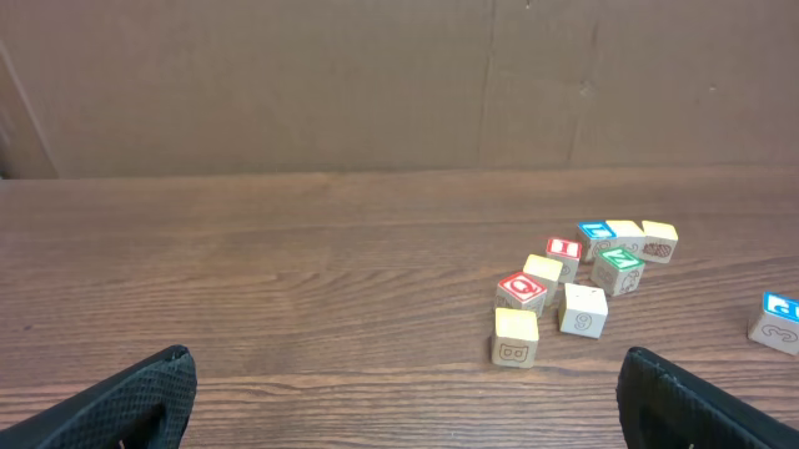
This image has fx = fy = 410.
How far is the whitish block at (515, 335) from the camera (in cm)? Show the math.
True size ≈ 4.0 cm
Edges: (512, 365), (518, 311)
Apparent size = √((518 - 512)² + (365 - 311)²) = 54 px
Distance from the camera = focal length × true size / apparent size = 410 × 4.0 / 54 = 30.4 cm
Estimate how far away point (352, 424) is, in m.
0.261
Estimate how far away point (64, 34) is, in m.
0.523
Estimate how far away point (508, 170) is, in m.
0.626
